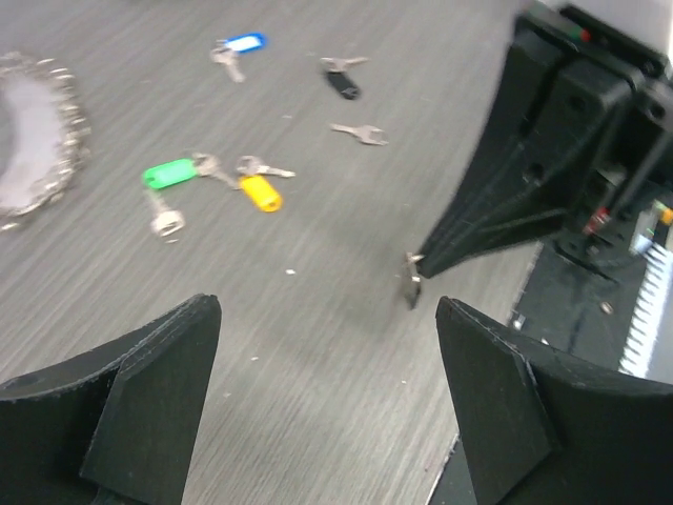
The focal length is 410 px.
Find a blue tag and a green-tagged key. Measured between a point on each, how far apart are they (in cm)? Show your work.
Blue tag: pixel (248, 42), depth ≈ 46.3 cm
Green-tagged key: pixel (174, 173), depth ≈ 38.4 cm
Offset in the image plane ≈ 17.1 cm
Depth offset = 46.3 − 38.4 = 7.9 cm
Distance = √(offset in the image plane² + depth offset²) = √(17.1² + 7.9²) = 18.8 cm
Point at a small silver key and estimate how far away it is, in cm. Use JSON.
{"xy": [169, 221], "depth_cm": 37.0}
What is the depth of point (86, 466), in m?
0.07
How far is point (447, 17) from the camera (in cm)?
52.4
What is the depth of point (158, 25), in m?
0.46
